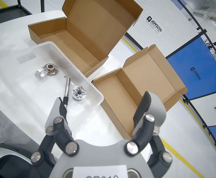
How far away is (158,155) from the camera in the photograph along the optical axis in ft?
0.198

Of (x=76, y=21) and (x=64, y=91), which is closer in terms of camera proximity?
(x=64, y=91)

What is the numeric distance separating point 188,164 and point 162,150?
233.4 centimetres

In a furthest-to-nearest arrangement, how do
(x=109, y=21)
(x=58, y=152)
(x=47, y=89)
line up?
1. (x=109, y=21)
2. (x=47, y=89)
3. (x=58, y=152)

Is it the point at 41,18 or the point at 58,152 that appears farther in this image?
the point at 41,18

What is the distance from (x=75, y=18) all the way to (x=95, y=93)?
41.8 centimetres

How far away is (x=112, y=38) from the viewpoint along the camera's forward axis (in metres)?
0.390

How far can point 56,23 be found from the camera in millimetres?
383

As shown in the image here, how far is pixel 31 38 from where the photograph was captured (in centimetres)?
33.4

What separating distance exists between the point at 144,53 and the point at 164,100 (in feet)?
0.943

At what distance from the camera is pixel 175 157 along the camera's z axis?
1.187 meters

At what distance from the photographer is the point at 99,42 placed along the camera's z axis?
0.427 metres

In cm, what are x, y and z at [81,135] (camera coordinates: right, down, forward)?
(-9.1, 17.8, 28.9)

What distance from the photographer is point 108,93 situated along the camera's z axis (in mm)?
416

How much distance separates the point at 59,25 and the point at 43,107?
16.36 inches

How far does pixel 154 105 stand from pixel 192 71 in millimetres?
2217

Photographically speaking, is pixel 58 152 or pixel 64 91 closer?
pixel 58 152

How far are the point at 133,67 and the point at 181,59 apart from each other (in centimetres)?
178.2

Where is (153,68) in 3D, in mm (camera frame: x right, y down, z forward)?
(266, -103, 457)

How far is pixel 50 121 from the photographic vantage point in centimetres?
7.9

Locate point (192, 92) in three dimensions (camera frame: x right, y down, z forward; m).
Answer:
(1.907, 0.122, 1.667)

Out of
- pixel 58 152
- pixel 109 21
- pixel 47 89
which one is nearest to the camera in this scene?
pixel 58 152

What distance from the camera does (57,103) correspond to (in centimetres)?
9.7
